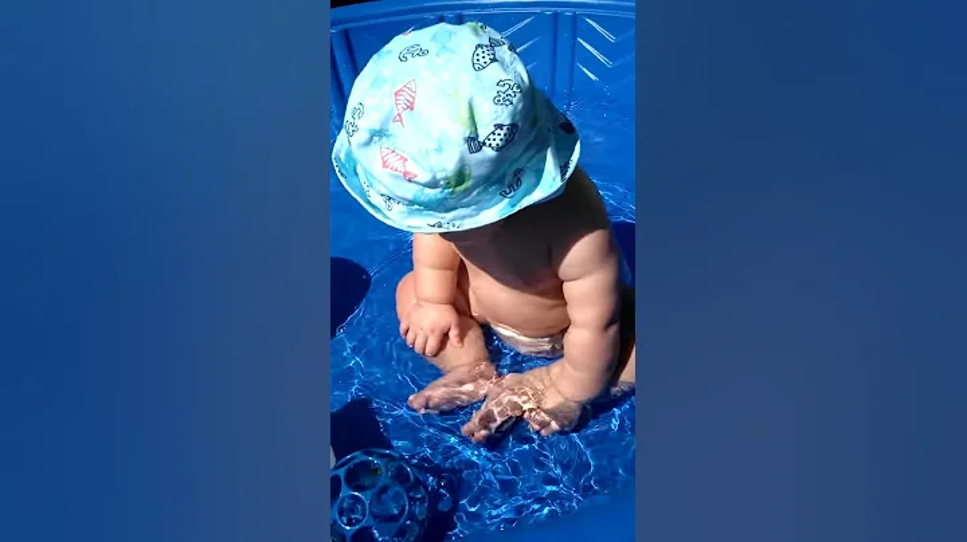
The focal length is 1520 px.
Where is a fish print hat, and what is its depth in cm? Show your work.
Position in the image: (450, 133)
Opposite edges: (343, 128), (579, 141)
Size in the image = sqrt((579 - 343)^2 + (141 - 128)^2) = 236 px
True size ≈ 23.4 cm
Distance = focal length * true size / size in the image = 1520 * 23.4 / 236 = 150.7 cm
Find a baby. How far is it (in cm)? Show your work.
Position in the image: (490, 228)
Opposite edges: (410, 35), (567, 429)
Size in the image = sqrt((567 - 410)^2 + (429 - 35)^2) = 424 px
True size ≈ 46.2 cm
Distance = focal length * true size / size in the image = 1520 * 46.2 / 424 = 165.6 cm
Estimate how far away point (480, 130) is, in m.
1.471
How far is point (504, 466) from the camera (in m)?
1.810
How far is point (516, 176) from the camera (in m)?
1.524
